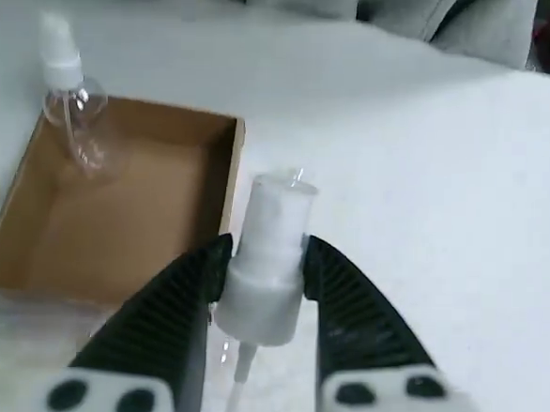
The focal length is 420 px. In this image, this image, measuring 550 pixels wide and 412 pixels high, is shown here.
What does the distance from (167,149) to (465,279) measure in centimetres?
28.9

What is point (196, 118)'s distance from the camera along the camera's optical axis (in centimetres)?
36.2

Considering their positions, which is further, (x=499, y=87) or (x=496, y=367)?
(x=499, y=87)

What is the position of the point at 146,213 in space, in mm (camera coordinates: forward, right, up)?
(363, -109, -6)

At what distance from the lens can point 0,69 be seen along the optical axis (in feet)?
1.33

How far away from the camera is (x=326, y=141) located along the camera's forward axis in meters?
0.42

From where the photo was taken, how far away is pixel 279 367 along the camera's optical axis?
1.051ft

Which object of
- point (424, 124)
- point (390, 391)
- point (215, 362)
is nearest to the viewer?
point (390, 391)

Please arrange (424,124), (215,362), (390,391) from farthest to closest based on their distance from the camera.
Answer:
1. (424,124)
2. (215,362)
3. (390,391)

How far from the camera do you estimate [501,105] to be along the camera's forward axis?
46.1 centimetres

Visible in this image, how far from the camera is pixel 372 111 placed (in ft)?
1.44

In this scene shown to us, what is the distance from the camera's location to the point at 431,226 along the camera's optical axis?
0.39 metres

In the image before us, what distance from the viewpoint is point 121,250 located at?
0.35 meters

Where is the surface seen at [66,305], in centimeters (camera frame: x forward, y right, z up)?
(32.3, -15.7, -7.5)

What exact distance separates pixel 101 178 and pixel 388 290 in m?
0.26

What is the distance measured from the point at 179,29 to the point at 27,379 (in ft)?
1.17

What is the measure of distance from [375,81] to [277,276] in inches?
14.94

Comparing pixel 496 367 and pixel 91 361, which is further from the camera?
pixel 496 367

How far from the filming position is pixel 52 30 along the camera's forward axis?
9.44 inches

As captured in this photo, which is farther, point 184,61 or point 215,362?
point 184,61

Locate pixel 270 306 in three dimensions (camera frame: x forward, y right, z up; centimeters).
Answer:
(12.9, -0.1, -3.1)

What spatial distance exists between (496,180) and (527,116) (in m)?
0.10

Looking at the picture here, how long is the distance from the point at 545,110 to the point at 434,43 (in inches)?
5.66
